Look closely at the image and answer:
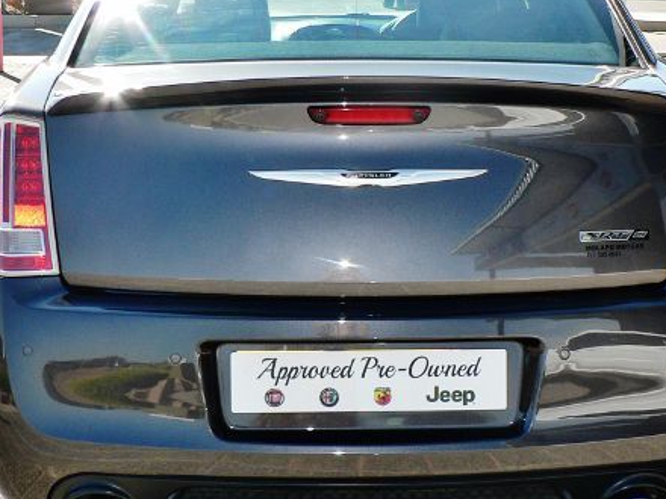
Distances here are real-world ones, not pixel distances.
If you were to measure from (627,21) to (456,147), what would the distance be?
101 centimetres

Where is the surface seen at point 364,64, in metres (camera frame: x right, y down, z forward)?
(0.07, -0.40, 2.95)

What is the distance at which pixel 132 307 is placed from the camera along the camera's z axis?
8.97ft

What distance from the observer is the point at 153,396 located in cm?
272

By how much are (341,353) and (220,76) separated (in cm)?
64

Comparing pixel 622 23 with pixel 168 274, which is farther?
pixel 622 23

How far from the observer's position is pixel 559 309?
272 centimetres

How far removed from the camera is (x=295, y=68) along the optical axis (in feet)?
9.60

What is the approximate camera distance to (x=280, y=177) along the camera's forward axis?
2698mm

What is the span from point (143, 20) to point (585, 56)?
1.09 m

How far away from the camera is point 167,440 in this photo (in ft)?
8.92

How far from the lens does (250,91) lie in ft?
9.07

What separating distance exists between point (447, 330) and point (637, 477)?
20.8 inches

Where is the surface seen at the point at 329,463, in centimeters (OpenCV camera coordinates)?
(-1, 42, 270)

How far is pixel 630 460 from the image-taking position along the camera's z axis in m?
2.79

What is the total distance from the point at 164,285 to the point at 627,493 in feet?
3.41

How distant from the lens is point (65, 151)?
2799 millimetres

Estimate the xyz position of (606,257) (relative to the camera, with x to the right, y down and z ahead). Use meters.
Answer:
(0.55, 0.02, 2.75)

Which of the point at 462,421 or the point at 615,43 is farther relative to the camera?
the point at 615,43

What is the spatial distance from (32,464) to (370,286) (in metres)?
0.79

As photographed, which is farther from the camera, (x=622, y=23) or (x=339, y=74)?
(x=622, y=23)
